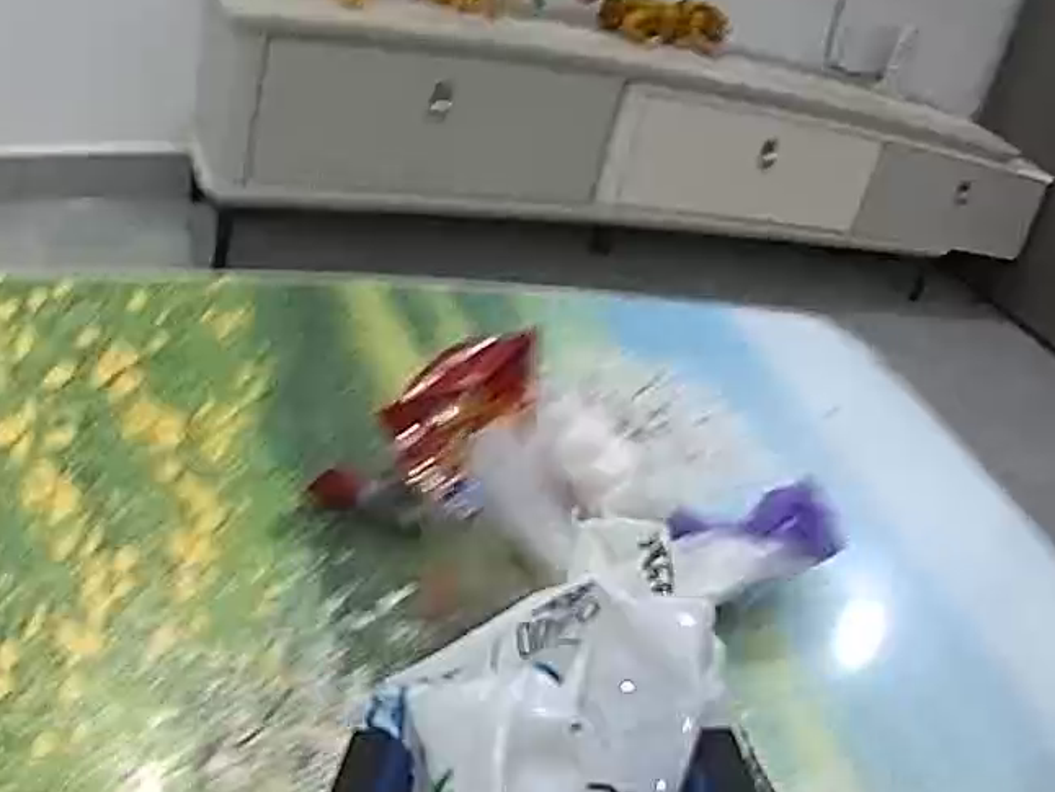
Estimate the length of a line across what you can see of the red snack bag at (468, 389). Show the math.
Real size ≈ 6.2 cm
Endpoints: (401, 474), (513, 334)
Apparent size = √((513 - 401)² + (474 - 334)²) = 179 px
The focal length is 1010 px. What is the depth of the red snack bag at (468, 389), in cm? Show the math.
Depth = focal length · real size / apparent size = 1010 · 6.2 / 179 = 35.0 cm
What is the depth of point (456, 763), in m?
0.10
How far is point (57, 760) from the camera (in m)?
0.24
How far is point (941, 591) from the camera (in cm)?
39.8
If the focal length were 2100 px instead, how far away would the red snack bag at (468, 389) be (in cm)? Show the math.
Depth = focal length · real size / apparent size = 2100 · 6.2 / 179 = 72.7 cm
